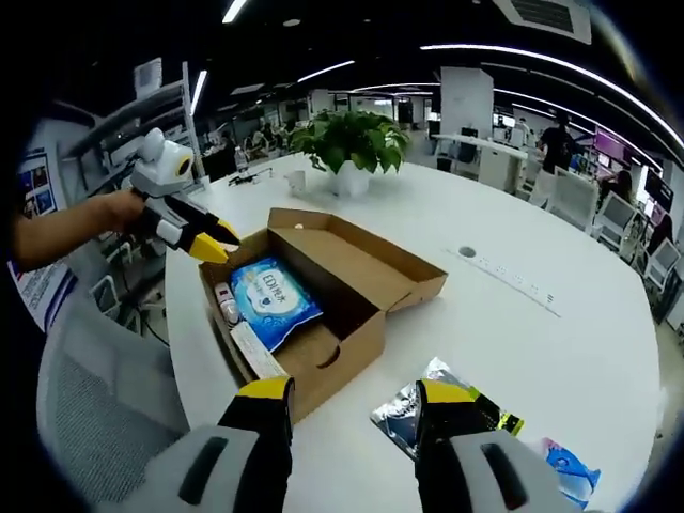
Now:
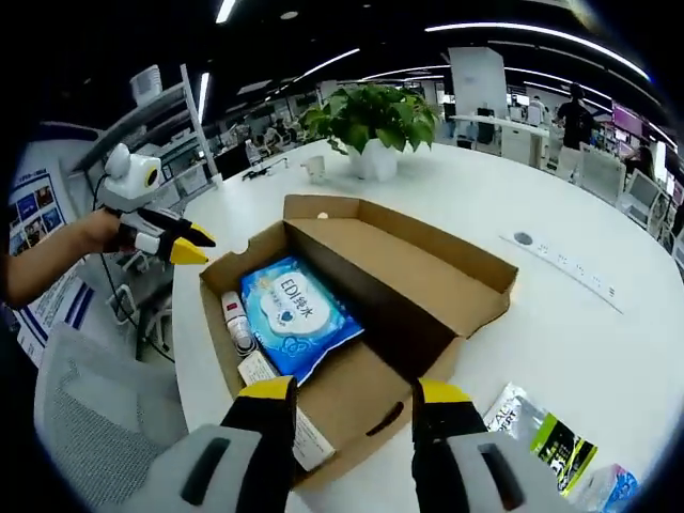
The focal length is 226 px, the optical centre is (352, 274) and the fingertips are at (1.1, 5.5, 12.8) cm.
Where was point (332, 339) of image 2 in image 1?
[299, 318]
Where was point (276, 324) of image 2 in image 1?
[257, 306]
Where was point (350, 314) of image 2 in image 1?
[313, 301]
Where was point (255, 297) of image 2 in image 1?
[242, 287]
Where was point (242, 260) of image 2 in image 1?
[232, 257]
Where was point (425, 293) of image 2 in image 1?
[364, 285]
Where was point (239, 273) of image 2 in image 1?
[230, 267]
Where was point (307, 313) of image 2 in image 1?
[281, 299]
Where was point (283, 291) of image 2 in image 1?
[264, 283]
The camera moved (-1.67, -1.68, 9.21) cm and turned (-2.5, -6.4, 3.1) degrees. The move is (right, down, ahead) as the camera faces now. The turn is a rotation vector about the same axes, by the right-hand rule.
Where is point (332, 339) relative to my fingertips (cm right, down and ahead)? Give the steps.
In image 1: (299, 318)
Lens distortion: small
Without the rotation = (299, 318) rotated by (2.5, 6.4, -3.1) degrees = (327, 309)
Shift in y = 309 - 339 = -30 px
Pixels from centre = 309 - 274 = 35 px
Depth = (focal length × move down - pixels from centre × move ahead) / shift = (226 × (-1.68) - 35 × 9.21) / (-30) = (-379.68 - 322.35) / (-30) = -702.03 / (-30) = 23.4 cm
Right of the camera ≈ -2.1 cm
Down from the camera ≈ 7.0 cm
Offset = (right, down, depth) - fingertips = (-2.1, 7.0, 23.4) - (1.1, 5.5, 12.8) = (-3.2, 1.5, 10.6) cm
Between the fingers? no
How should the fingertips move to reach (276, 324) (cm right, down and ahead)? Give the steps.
In image 1: (257, 306)
Lens distortion: small
Without the rotation = (257, 306) rotated by (2.5, 6.4, -3.1) degrees = (287, 299)
Shift in y = 299 - 324 = -25 px
Pixels from centre = 299 - 274 = 25 px
Depth = (focal length × move down - pixels from centre × move ahead) / shift = (226 × (-1.68) - 25 × 9.21) / (-25) = (-379.68 - 230.25) / (-25) = -609.93 / (-25) = 24.4 cm
Right of the camera ≈ -8.7 cm
Down from the camera ≈ 5.7 cm
Offset = (right, down, depth) - fingertips = (-8.7, 5.7, 24.4) - (1.1, 5.5, 12.8) = (-9.8, 0.2, 11.6) cm
Between the fingers? no
